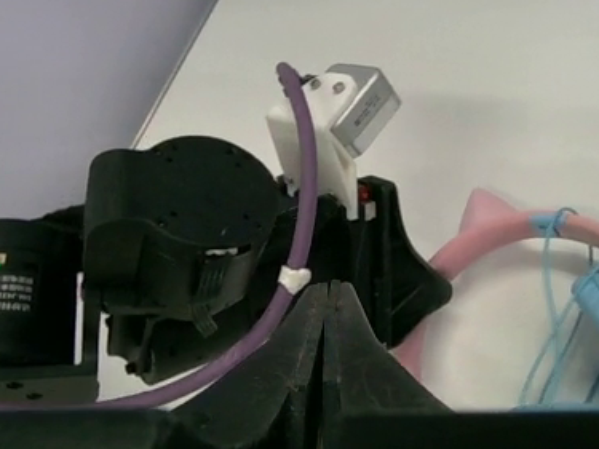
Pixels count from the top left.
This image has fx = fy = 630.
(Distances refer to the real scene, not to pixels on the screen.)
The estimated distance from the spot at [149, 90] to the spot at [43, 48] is 14.2 cm.
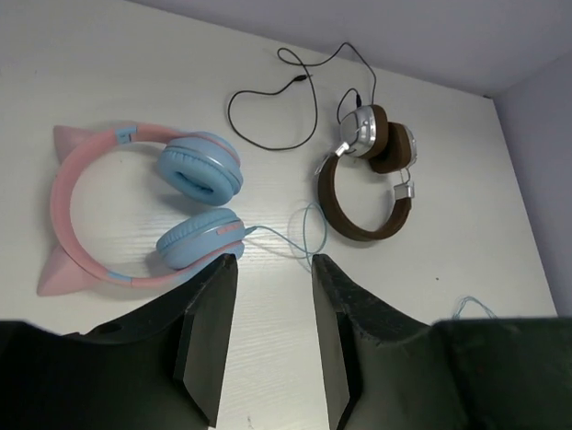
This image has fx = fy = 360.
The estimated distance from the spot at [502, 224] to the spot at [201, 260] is 62.6 cm.
